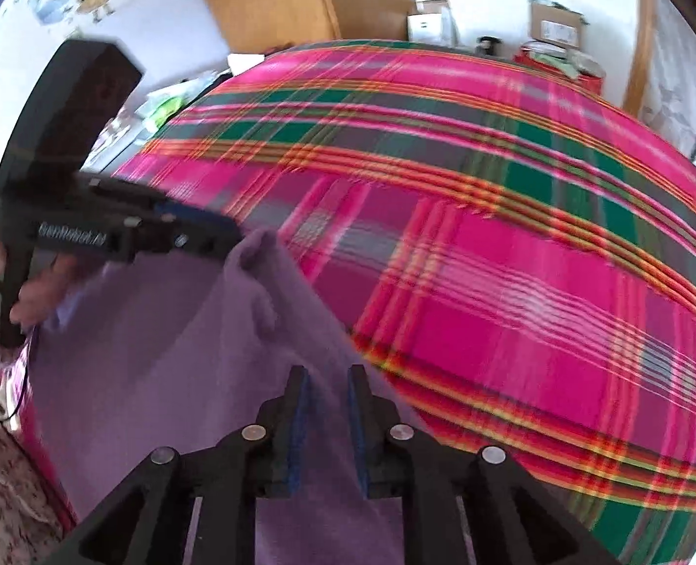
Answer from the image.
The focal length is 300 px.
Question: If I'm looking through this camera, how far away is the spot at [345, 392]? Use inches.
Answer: approximately 4.7 in

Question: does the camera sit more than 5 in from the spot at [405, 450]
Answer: no

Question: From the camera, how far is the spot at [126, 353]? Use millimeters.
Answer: approximately 151 mm

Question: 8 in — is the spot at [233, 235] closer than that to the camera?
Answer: yes

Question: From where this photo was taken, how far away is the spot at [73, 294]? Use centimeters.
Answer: approximately 19.0 cm

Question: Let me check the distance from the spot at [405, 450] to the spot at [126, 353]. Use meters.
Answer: approximately 0.178 m

